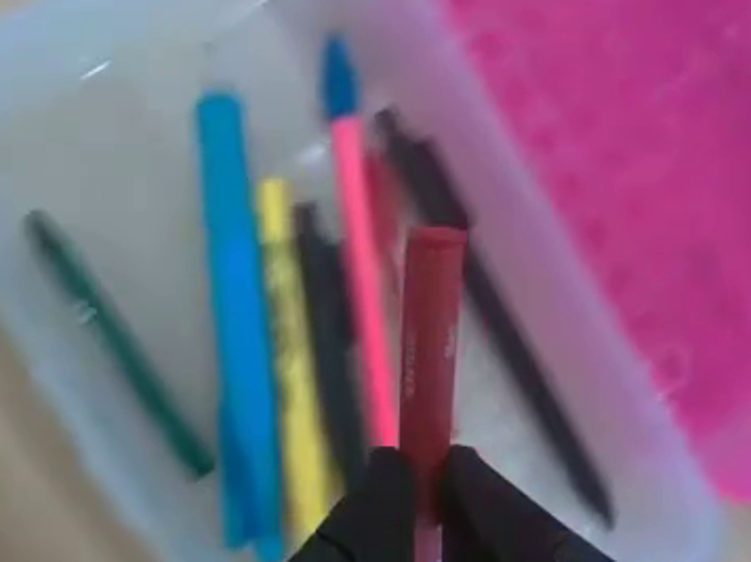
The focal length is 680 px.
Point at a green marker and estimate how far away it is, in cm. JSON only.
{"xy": [99, 314], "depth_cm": 19.1}
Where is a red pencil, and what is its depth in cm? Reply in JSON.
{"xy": [436, 251], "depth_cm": 9.2}
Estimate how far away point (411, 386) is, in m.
0.100
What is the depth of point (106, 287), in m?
0.195
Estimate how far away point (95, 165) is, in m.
0.194
